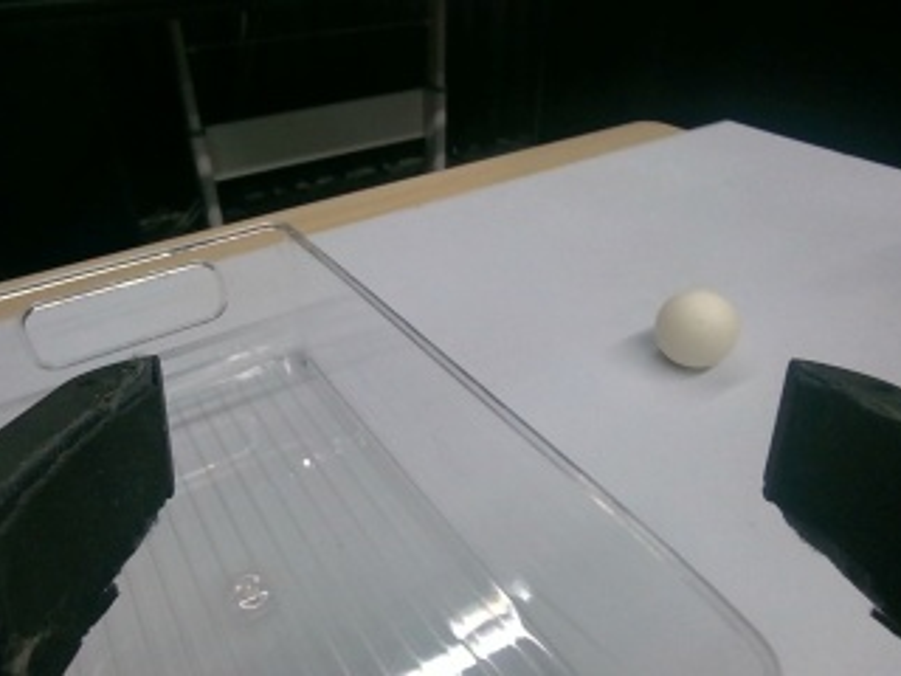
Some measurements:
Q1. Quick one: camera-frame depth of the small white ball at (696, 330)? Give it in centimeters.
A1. 29.6

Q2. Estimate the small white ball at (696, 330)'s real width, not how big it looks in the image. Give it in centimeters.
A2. 4.0

